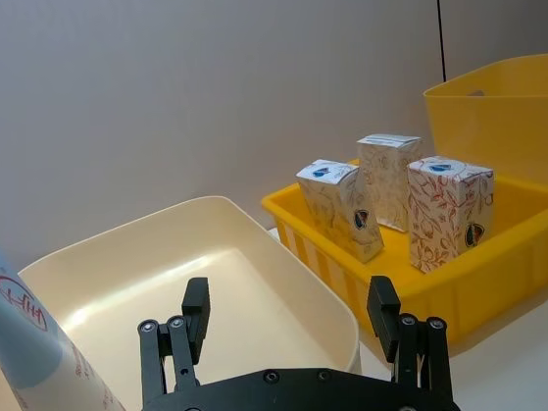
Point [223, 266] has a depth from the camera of 463 millimetres.
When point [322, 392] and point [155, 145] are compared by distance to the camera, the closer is point [322, 392].
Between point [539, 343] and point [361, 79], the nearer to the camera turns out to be point [539, 343].
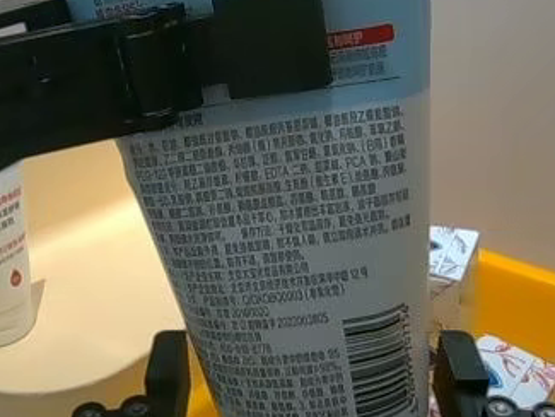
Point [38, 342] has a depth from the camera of 436 millimetres.
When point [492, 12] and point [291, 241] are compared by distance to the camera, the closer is point [291, 241].
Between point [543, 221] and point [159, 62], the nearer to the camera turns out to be point [159, 62].
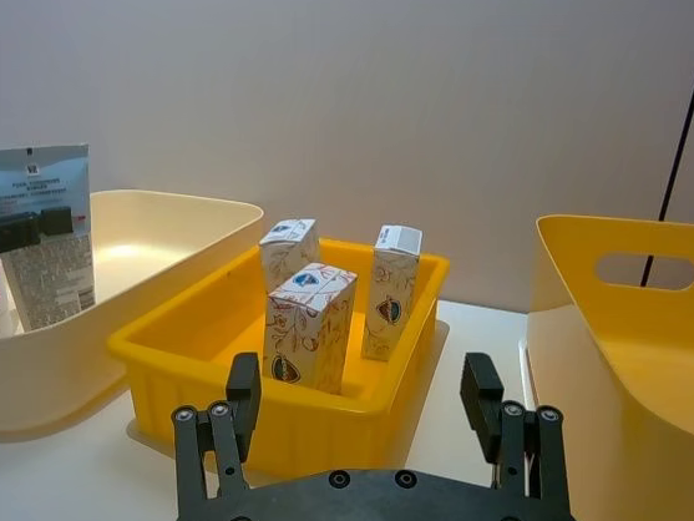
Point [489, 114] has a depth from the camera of 461 millimetres.
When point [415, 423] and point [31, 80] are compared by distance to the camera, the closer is point [415, 423].
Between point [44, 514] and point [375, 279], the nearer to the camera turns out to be point [44, 514].
